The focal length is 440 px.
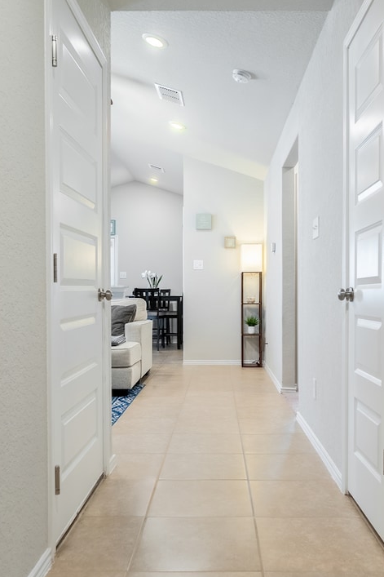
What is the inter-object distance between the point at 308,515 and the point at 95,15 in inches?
93.9

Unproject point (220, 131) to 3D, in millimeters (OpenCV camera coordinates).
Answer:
(297, -1603, 4603)

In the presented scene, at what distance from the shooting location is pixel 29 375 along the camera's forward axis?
1.34 m

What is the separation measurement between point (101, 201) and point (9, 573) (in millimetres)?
1553

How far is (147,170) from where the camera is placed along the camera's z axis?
7.71 metres

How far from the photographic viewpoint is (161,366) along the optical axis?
571 centimetres

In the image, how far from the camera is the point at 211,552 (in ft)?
4.92

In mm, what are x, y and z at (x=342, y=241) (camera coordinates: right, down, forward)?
(693, -216, 2013)

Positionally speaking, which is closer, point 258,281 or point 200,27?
point 200,27

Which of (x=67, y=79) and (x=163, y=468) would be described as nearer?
(x=67, y=79)

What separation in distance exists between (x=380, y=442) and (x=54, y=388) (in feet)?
3.77

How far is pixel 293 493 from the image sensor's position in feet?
6.40

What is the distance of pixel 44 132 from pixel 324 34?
5.99 ft

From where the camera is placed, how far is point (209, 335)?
588cm

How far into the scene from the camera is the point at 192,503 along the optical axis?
186 centimetres

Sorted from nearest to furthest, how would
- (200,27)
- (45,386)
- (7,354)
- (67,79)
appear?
(7,354), (45,386), (67,79), (200,27)

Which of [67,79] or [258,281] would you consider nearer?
[67,79]

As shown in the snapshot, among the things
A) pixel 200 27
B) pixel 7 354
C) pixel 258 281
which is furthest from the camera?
pixel 258 281

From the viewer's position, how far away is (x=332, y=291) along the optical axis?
7.36ft

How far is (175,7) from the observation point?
2364 mm

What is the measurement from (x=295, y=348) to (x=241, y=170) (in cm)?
258

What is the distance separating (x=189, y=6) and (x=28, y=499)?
2.37m

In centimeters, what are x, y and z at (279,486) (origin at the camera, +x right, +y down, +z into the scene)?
(41, 93, 203)
